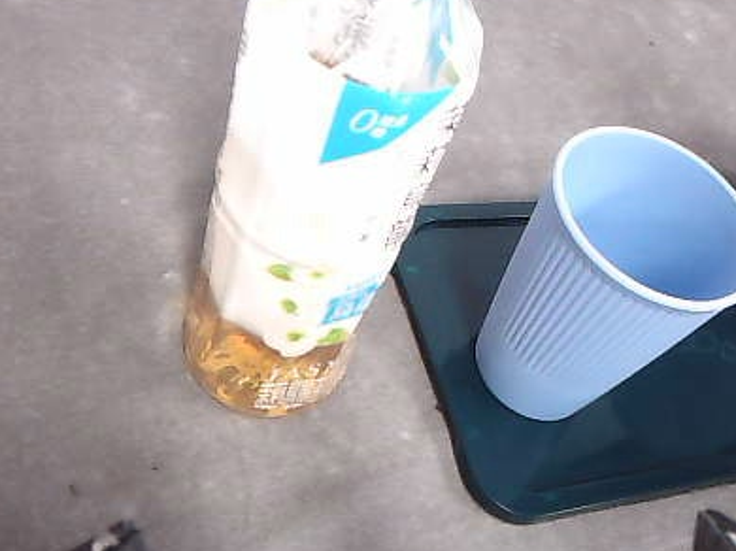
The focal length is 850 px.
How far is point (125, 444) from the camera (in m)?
0.316
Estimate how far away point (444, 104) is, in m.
0.215
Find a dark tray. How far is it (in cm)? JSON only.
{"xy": [729, 408], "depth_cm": 40.8}
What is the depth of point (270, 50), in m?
0.206
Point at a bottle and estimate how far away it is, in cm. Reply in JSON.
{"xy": [363, 33], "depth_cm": 20.1}
